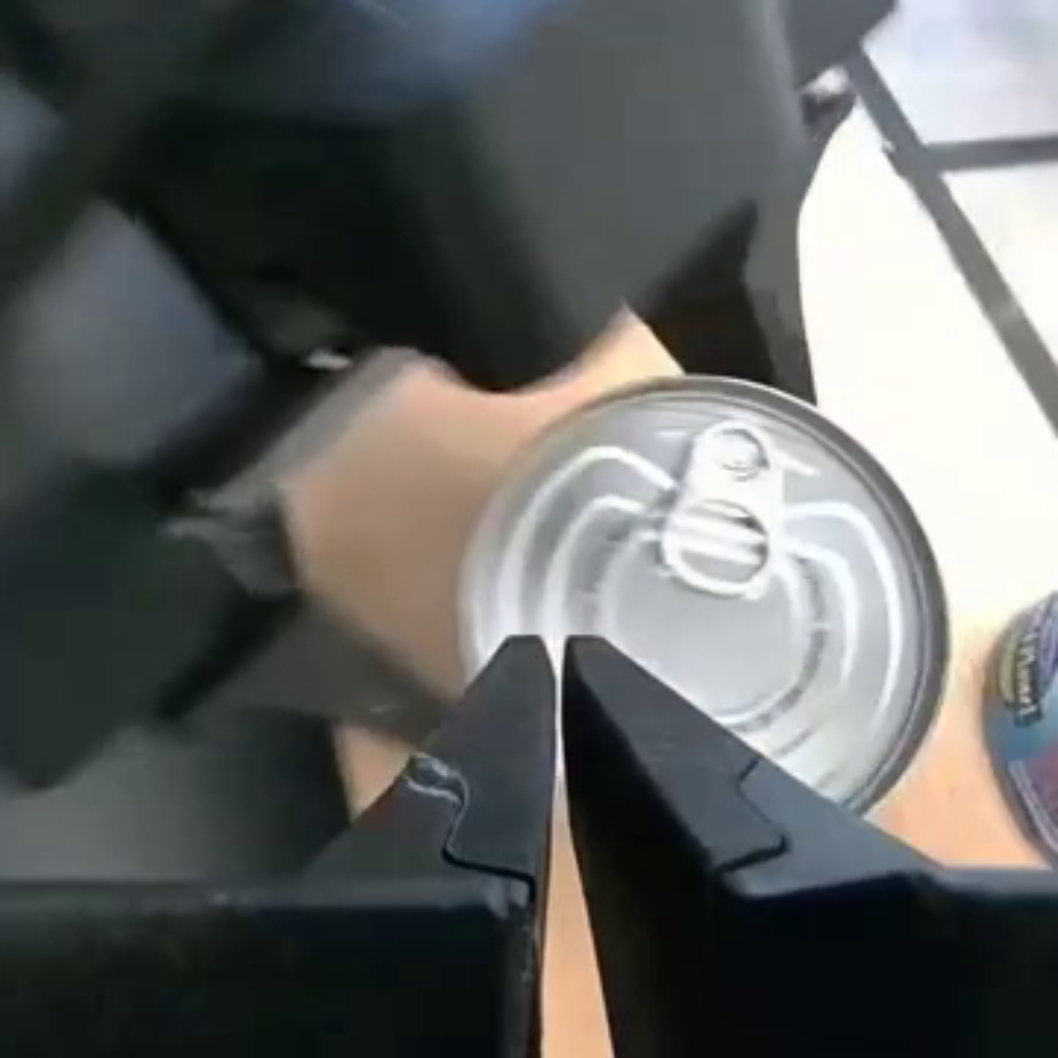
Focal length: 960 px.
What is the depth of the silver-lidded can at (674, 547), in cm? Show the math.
Real span ≈ 8.5 cm
Opposite edges: (503, 485), (945, 647)
Apparent span = sqrt((945 - 503)^2 + (647 - 485)^2) = 471 px
Depth = focal length * real span / apparent span = 960 * 8.5 / 471 = 17.3 cm
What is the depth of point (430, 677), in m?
0.198
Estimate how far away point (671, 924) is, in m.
0.066
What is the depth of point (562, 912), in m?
0.183
